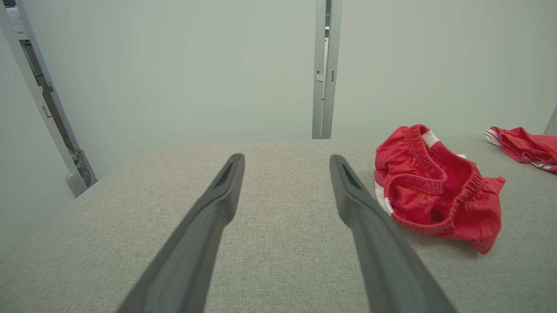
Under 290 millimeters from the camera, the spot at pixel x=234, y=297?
yes
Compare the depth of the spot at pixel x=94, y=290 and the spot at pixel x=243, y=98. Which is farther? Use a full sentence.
From the camera's viewpoint, the farther of the spot at pixel x=94, y=290 and the spot at pixel x=243, y=98 is the spot at pixel x=243, y=98.
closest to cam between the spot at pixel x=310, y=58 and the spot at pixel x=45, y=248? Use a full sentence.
Comparing the spot at pixel x=310, y=58 and the spot at pixel x=45, y=248, the smaller distance from the camera belongs to the spot at pixel x=45, y=248.
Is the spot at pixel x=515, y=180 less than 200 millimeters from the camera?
no
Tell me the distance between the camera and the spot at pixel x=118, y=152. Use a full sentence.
The distance between the camera and the spot at pixel x=118, y=152 comes out to 907 millimeters.
